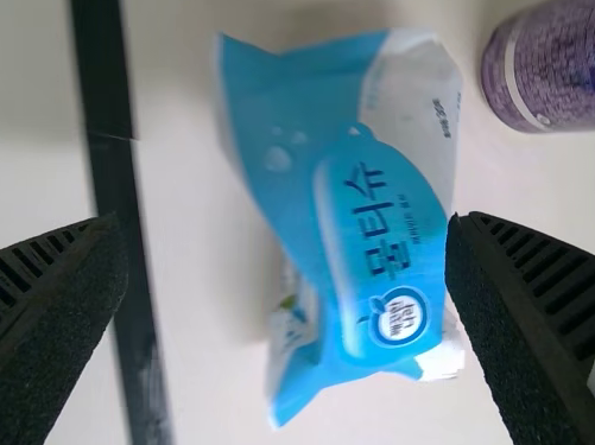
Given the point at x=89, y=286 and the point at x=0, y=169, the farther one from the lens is the point at x=0, y=169.
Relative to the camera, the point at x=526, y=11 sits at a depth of 18.5 centimetres.
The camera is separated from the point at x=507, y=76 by 18.9 centimetres.
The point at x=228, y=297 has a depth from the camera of 20.5 centimetres.
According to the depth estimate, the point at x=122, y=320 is 19.9 centimetres from the camera.
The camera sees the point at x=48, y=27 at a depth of 17.5 centimetres.
